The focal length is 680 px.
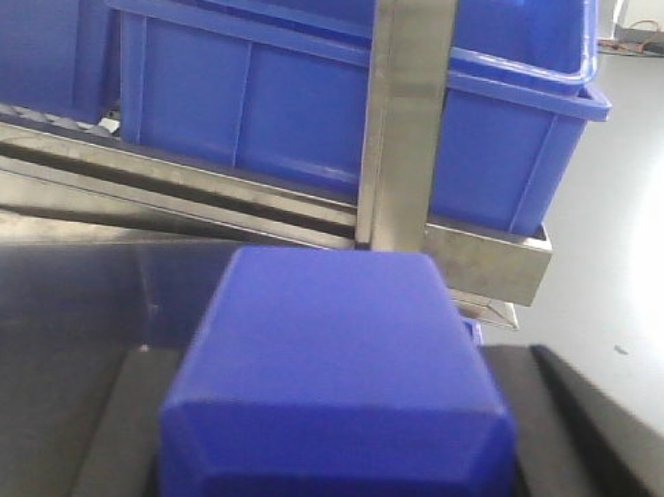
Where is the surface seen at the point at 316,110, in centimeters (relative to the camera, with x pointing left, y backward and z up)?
(1.5, -65.7, 13.6)

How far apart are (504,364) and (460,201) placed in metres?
0.60

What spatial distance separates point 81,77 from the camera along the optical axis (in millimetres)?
717

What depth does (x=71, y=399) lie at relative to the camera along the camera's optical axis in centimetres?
45.5

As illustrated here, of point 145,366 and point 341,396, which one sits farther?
point 145,366

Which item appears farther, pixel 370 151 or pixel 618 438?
pixel 370 151

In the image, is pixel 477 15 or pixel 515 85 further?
pixel 477 15

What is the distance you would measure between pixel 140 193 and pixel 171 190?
31mm

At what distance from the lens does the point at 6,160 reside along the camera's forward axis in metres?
0.66

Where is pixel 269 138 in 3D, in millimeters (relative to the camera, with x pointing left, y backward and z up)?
(64, -676, 110)

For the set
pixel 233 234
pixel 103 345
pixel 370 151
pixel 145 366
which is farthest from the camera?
pixel 233 234

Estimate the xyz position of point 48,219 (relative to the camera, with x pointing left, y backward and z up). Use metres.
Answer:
(0.272, -0.650, 0.028)

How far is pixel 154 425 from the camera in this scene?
88 mm

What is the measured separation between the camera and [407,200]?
61.0 centimetres

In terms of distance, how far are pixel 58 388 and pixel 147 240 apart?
19.8 centimetres

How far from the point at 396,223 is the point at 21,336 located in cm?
32.3

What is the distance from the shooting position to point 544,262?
67.7cm

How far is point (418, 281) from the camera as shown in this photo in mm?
108

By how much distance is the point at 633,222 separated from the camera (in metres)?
2.41

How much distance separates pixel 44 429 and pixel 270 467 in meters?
0.41

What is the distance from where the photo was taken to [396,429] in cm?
7.6

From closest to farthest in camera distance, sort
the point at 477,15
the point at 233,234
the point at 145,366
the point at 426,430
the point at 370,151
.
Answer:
the point at 426,430
the point at 145,366
the point at 370,151
the point at 233,234
the point at 477,15

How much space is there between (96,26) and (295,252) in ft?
2.15
